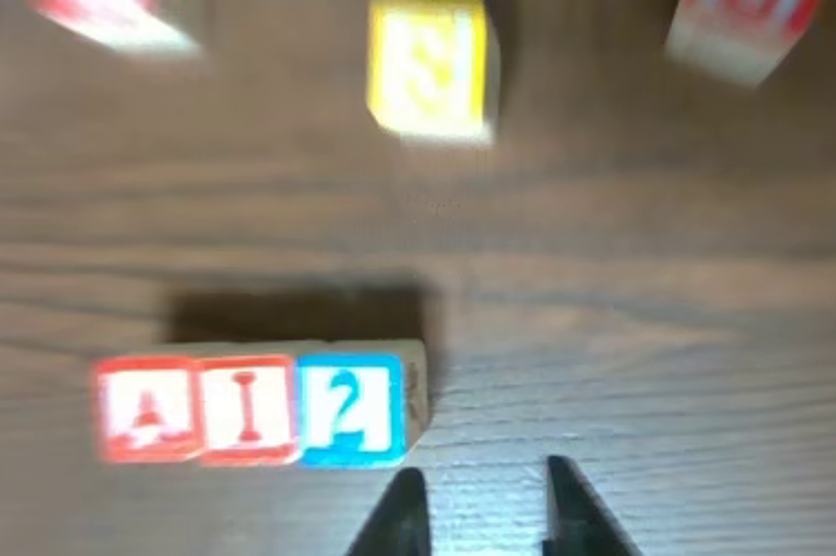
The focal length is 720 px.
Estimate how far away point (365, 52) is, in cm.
22.4
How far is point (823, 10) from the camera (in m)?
0.20
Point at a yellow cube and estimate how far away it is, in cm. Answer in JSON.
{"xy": [434, 36], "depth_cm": 18.9}
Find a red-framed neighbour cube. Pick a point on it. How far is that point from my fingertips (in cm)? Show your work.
Where the fingertips would meet: pixel (462, 528), depth ≈ 9.5 cm
Red-framed neighbour cube: pixel (147, 385), depth ≈ 20.6 cm
Ahead = object depth - fingertip depth = 20.6 - 9.5 = 11.1 cm
Right of the fingertips ≈ -9.0 cm
Down from the fingertips ≈ 0.0 cm
Distance = √(ahead² + right² + down²) = √(11.1² + (-9.0)² + 0.0²) = 14.3 cm
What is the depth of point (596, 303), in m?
0.21
